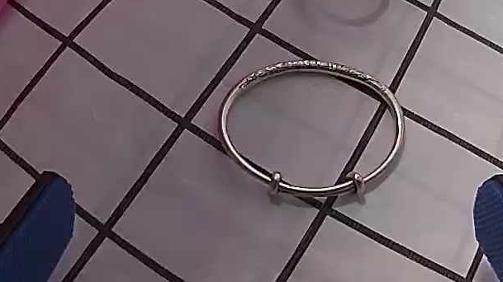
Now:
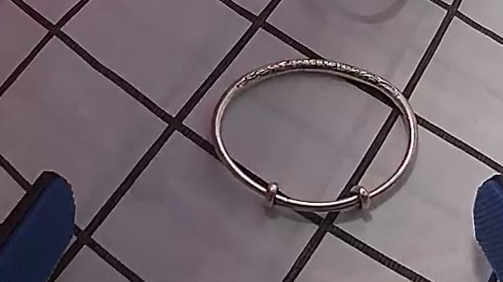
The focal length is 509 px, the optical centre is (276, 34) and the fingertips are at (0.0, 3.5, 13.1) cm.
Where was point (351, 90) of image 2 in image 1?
[343, 87]
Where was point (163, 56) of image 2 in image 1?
[170, 62]
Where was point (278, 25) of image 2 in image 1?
[274, 30]
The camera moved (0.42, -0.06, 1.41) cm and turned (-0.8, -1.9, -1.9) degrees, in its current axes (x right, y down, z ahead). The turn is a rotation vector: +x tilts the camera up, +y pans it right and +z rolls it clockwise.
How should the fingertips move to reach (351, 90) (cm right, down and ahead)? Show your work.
Same point in image 1: (343, 87)
Lens distortion: small
With the camera's turn undone = (343, 87) rotated by (0.8, 1.9, 1.9) degrees = (358, 83)
Disparity in x = 358 - 351 = 7 px, too small to triangulate
Depth ~ 14.0 cm
Right of the camera = (x - centre x) * depth / focal length = (351 - 276) * 14.0 / 509 = 2.1 cm
Down from the camera = (y - centre y) * depth / focal length = (90 - 34) * 14.0 / 509 = 1.5 cm
Offset = (right, down, depth) - fingertips = (2.1, 1.5, 14.0) - (0.0, 3.5, 13.1) = (2.1, -2.0, 0.9) cm
Between the fingers? maybe
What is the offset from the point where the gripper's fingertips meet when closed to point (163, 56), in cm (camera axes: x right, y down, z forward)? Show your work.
Same point in image 1: (170, 62)
Lens distortion: small
With the camera's turn undone = (170, 62) rotated by (0.8, 1.9, 1.9) degrees = (187, 51)
Disparity in x = 187 - 163 = 24 px
Pixels from centre = 187 - 276 = -89 px
Depth = (focal length * move right - pixels from centre * move ahead) / disparity = (509 * 0.42 - (-89) * 1.41) / 24 = (213.78 - (-125.49)) / 24 = 339.27 / 24 = 14.1 cm
Right of the camera = (x - centre x) * depth / focal length = (163 - 276) * 14.1 / 509 = -3.1 cm
Down from the camera = (y - centre y) * depth / focal length = (56 - 34) * 14.1 / 509 = 0.6 cm
Offset = (right, down, depth) - fingertips = (-3.1, 0.6, 14.1) - (0.0, 3.5, 13.1) = (-3.1, -2.9, 1.0) cm
Between the fingers? no
